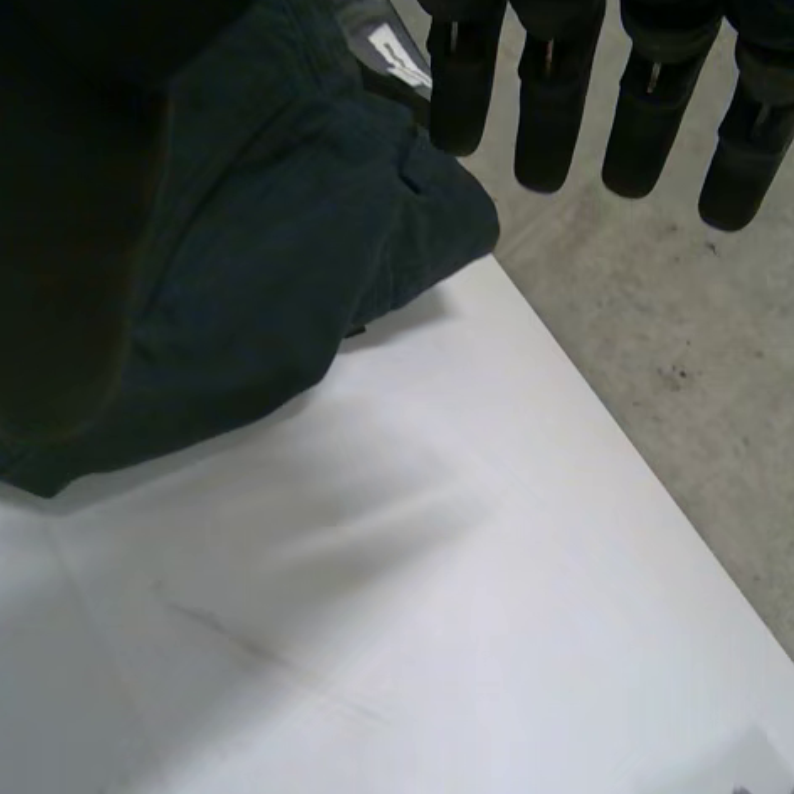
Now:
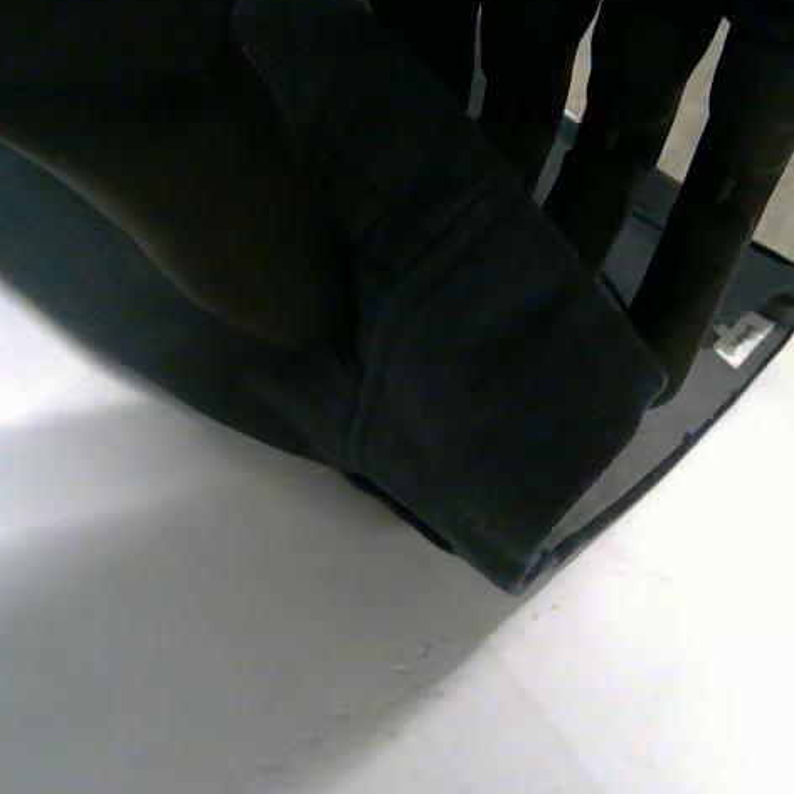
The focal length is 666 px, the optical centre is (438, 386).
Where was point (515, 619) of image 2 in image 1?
[211, 753]
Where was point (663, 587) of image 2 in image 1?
[367, 720]
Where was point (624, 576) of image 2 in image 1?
[332, 709]
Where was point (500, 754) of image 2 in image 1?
out of view
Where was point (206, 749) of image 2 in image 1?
out of view
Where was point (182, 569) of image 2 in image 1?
out of view
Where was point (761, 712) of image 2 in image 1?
out of view
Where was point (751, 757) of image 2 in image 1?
out of view
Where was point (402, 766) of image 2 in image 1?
out of view
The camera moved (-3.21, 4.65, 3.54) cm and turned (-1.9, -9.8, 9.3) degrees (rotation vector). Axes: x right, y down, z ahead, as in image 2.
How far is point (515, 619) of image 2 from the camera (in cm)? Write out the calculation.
Match in image 1: (211, 753)
Lens distortion: small
Without the rotation = (211, 753) rotated by (1.9, 9.8, -9.3) degrees = (391, 734)
Parallax in x = 391 − 515 = -124 px
Pixels from centre = 391 − 438 = -47 px
Depth = (focal length × move right − pixels from centre × move ahead) / parallax = (666 × (-3.21) − (-47) × 3.54) / (-124) = (-2137.86 − (-166.38)) / (-124) = -1971.48 / (-124) = 15.9 cm
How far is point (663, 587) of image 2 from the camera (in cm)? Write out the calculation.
Match in image 1: (367, 720)
Lens distortion: small
Without the rotation = (367, 720) rotated by (1.9, 9.8, -9.3) degrees = (533, 692)
Parallax in x = 533 − 663 = -130 px
Pixels from centre = 533 − 438 = 95 px
Depth = (focal length × move right − pixels from centre × move ahead) / parallax = (666 × (-3.21) − 95 × 3.54) / (-130) = (-2137.86 − 336.3) / (-130) = -2474.16 / (-130) = 19.0 cm
